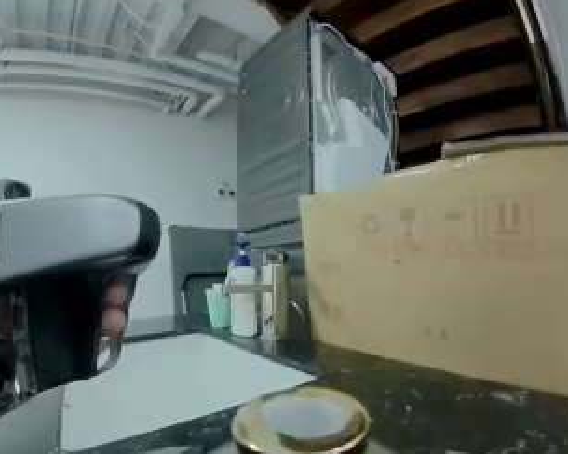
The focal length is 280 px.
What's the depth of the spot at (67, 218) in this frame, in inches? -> 3.7in
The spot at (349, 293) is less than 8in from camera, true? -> no
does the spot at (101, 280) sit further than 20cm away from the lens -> no
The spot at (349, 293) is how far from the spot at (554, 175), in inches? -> 12.8in
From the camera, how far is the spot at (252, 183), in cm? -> 125.7cm
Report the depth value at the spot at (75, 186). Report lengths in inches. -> 87.5in
